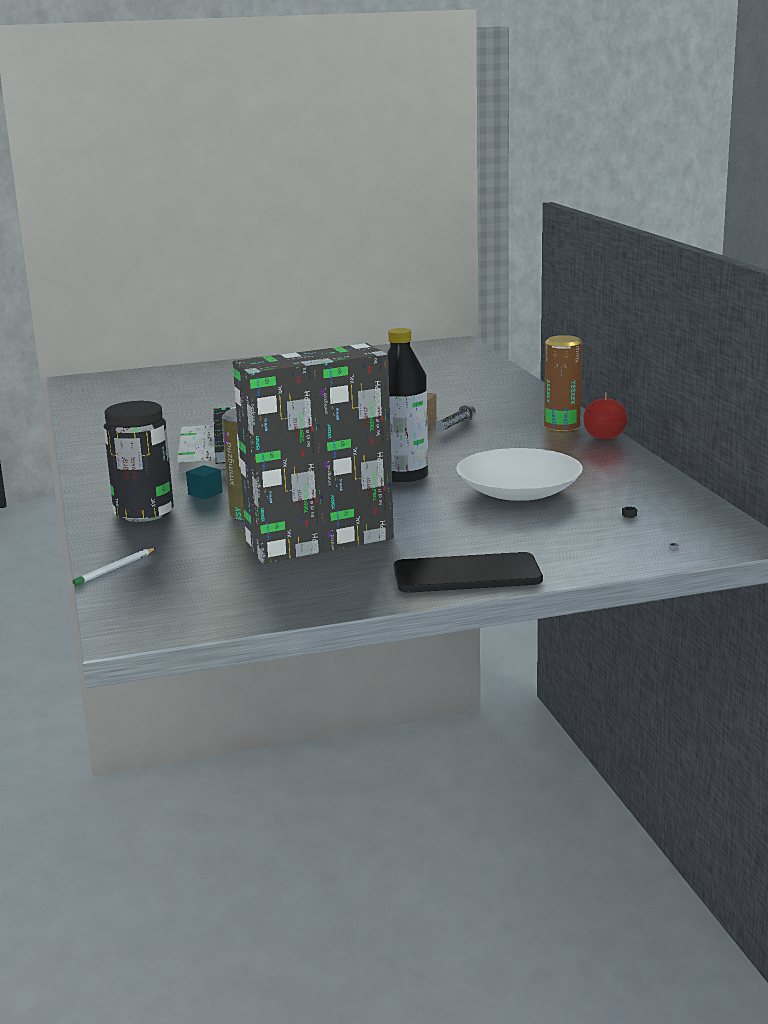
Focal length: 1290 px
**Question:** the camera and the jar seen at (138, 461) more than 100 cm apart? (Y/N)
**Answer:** Y

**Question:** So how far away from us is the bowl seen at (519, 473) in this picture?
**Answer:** 170 cm

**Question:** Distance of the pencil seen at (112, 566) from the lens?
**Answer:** 146 cm

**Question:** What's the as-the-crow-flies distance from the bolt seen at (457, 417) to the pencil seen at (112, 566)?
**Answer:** 65 cm

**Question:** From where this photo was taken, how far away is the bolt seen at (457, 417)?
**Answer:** 192 cm

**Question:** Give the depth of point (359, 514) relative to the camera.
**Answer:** 149 cm

